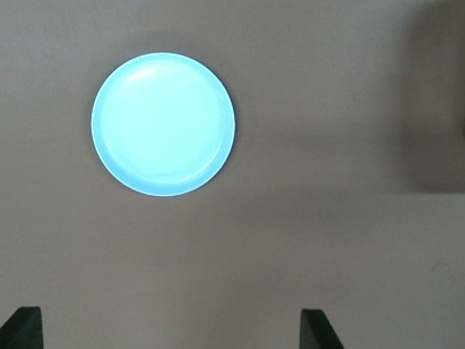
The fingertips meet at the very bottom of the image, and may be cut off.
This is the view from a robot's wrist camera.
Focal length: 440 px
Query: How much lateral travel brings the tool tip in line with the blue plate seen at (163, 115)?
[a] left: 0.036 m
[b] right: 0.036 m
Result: a
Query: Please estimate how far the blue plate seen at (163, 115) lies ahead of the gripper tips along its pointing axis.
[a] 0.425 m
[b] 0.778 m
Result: a
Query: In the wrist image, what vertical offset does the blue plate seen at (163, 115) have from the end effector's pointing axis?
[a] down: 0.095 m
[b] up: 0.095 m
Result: b
